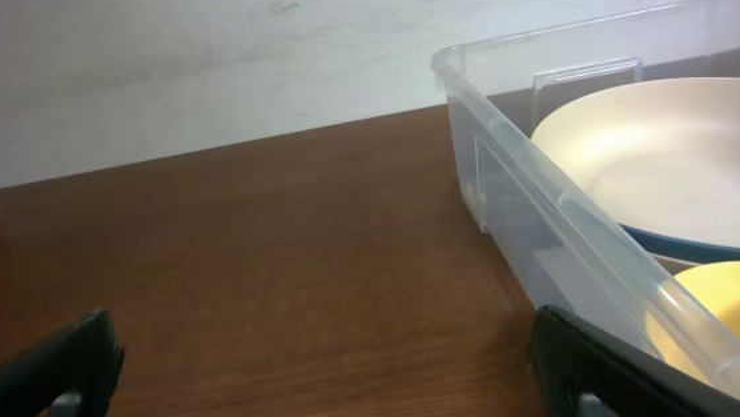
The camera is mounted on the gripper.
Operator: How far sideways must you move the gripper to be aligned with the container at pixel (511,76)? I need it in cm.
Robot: right by 16.3 centimetres
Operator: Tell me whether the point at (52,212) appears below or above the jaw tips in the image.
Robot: above
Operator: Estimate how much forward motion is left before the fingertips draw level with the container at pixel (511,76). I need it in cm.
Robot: 31.4 centimetres
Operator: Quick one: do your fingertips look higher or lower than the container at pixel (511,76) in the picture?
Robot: lower
